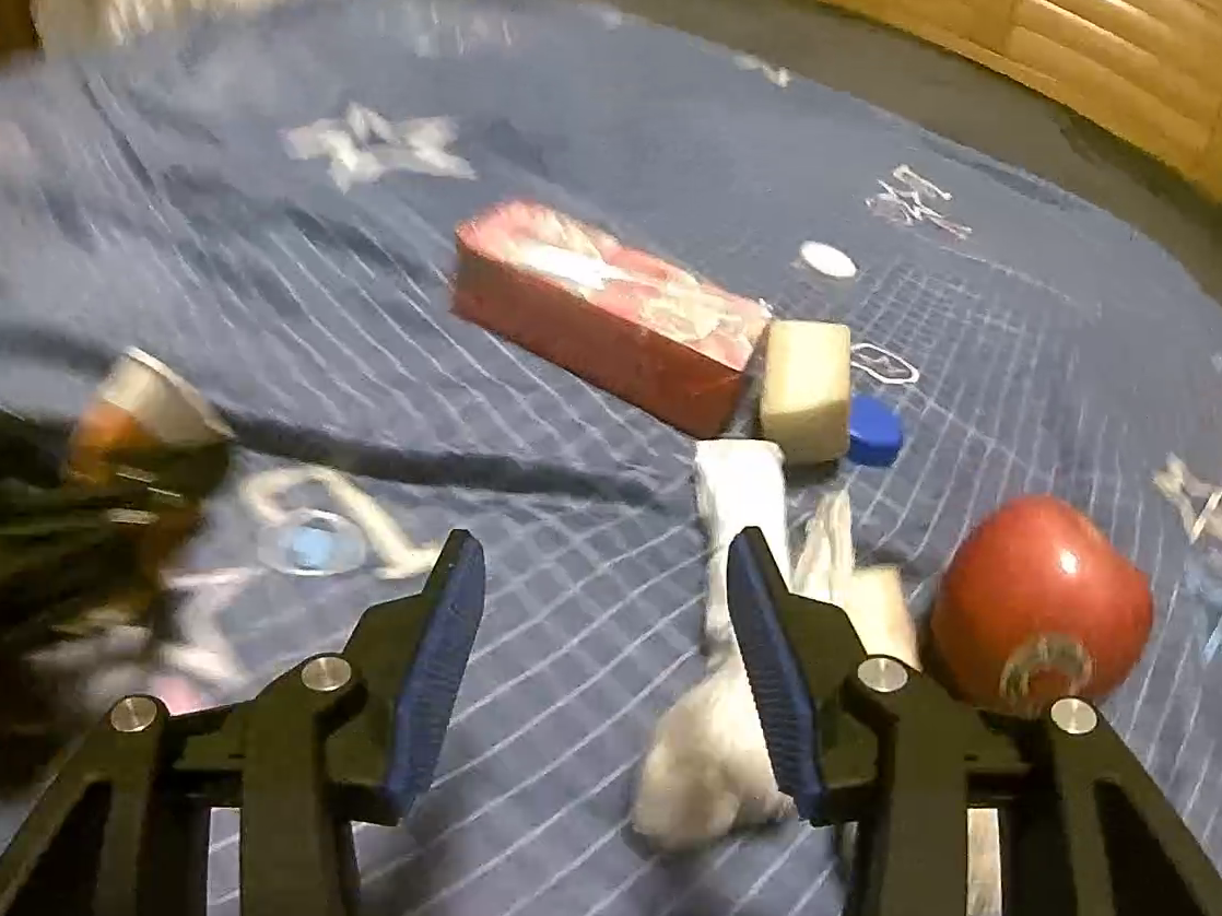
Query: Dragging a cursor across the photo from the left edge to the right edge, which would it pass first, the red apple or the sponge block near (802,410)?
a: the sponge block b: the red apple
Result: a
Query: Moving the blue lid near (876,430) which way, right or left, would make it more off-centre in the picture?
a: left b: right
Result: b
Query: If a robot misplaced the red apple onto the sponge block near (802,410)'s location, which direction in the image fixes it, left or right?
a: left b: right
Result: b
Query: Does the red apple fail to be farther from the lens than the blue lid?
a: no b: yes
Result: b
